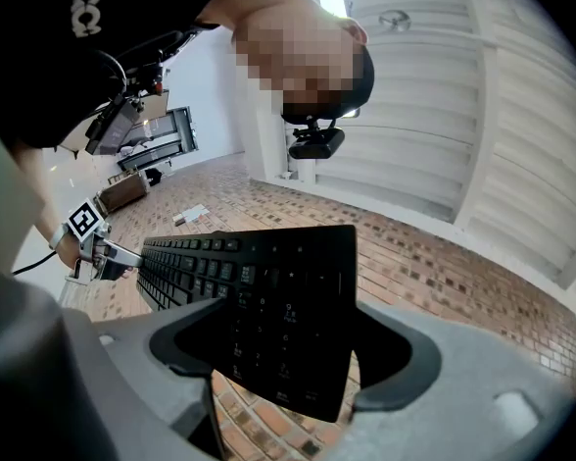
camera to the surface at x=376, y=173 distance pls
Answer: I'd say 1254 mm.
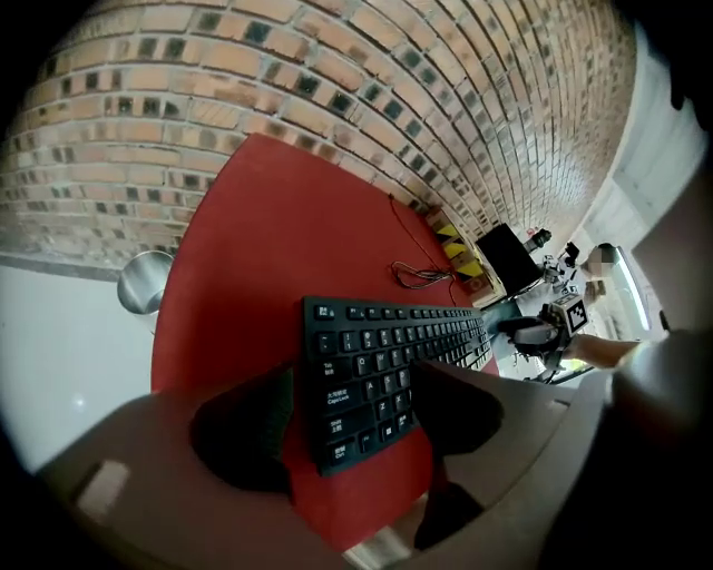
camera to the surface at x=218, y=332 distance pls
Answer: I'd say 96 mm.
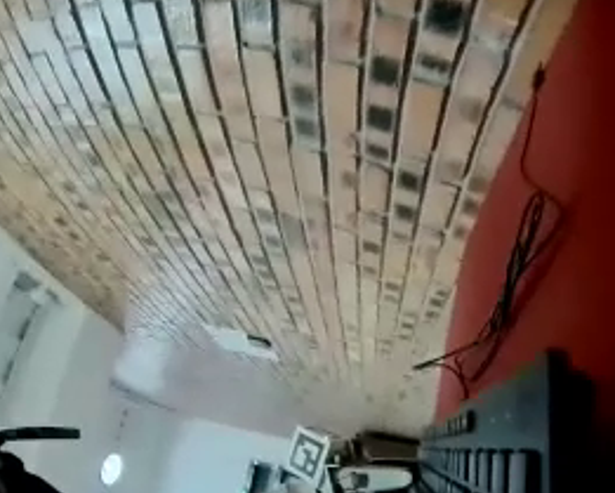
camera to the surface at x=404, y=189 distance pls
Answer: I'd say 647 mm.
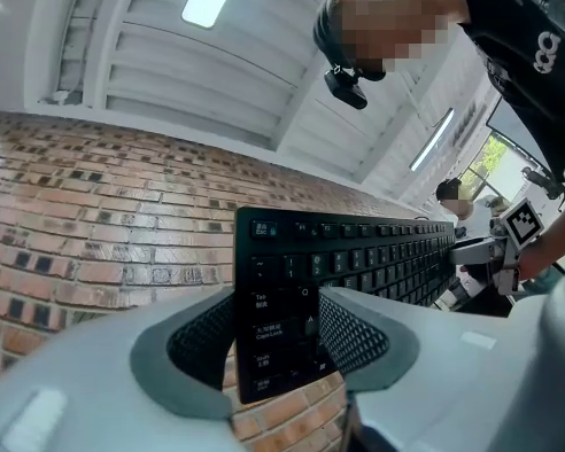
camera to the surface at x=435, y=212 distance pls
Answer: I'd say 4940 mm.
